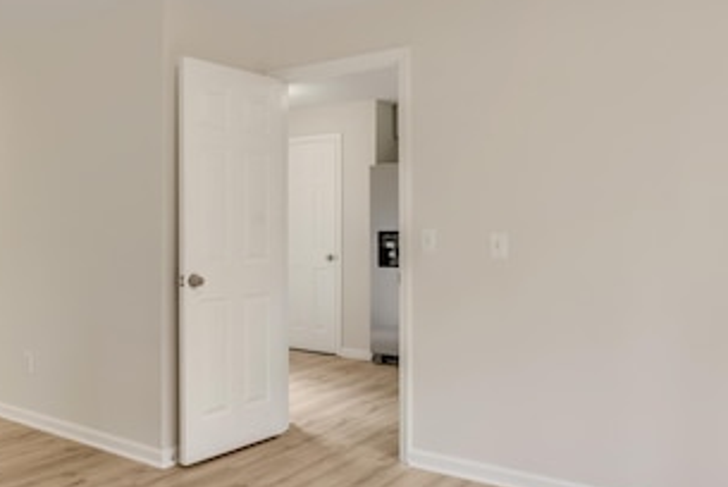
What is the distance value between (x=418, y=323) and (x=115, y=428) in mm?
1687

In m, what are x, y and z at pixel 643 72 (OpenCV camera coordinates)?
(1.10, -0.70, 3.10)

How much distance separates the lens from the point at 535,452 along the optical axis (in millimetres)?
3340

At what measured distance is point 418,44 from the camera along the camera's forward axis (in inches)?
140

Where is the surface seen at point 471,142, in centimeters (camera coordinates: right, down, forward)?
(48, -48, 344)

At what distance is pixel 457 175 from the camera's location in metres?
3.48

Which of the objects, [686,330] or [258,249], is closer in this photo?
[686,330]

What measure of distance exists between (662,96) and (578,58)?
0.37 m

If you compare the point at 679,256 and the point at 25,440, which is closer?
the point at 679,256

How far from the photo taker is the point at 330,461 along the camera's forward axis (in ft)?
11.8

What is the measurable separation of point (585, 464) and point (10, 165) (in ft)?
11.6

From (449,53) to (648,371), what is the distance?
1.64 meters

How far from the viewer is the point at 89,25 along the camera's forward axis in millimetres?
3648

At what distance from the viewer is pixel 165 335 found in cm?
339

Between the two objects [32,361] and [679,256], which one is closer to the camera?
[679,256]

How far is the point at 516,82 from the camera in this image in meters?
3.34

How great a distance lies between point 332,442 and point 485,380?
1.00 meters

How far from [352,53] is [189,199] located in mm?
1181

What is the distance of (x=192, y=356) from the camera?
340cm

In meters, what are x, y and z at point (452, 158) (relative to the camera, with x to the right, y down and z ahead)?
(0.39, -0.41, 3.49)

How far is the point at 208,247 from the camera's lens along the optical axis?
3.49m
